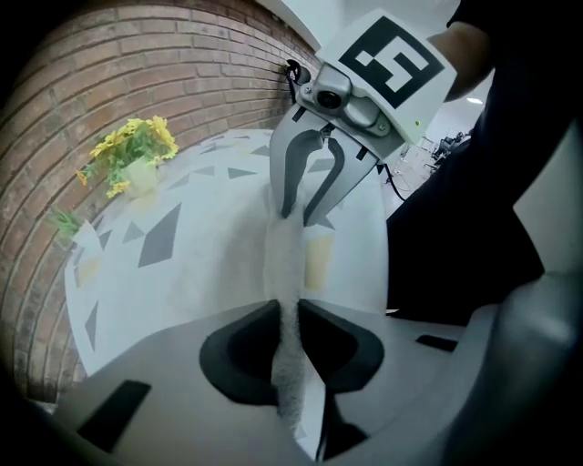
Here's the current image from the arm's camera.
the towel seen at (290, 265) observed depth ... 13 cm
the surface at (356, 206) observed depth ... 21 cm
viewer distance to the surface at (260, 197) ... 21 cm
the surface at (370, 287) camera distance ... 13 cm
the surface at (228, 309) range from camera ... 11 cm
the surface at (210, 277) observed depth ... 13 cm
